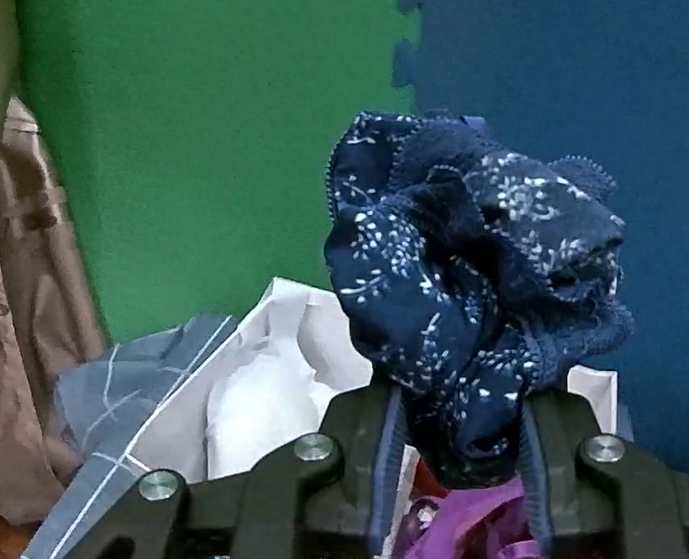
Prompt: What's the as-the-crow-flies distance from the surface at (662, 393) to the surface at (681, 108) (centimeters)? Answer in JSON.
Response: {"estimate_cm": 32.9}

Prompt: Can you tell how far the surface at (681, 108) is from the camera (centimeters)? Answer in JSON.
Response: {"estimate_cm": 33.6}

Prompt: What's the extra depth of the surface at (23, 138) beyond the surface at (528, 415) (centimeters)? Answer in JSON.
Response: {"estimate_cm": 58.1}

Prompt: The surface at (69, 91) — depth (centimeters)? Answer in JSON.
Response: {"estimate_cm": 63.5}

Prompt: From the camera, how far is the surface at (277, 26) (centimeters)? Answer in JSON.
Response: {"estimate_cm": 46.7}

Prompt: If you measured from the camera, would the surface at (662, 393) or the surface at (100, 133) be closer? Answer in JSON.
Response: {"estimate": "surface at (662, 393)"}

